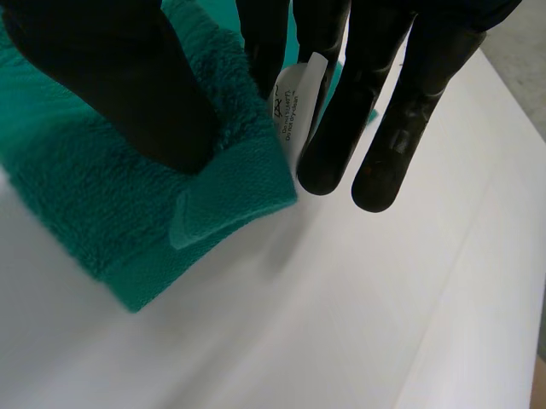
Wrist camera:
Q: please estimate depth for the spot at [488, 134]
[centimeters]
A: 42.8 cm
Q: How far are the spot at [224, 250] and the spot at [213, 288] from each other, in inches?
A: 0.8 in
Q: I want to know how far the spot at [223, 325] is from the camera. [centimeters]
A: 15.6 cm
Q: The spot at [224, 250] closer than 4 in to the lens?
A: No
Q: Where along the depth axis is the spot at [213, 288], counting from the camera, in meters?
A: 0.159 m
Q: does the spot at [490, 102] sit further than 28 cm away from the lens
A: Yes
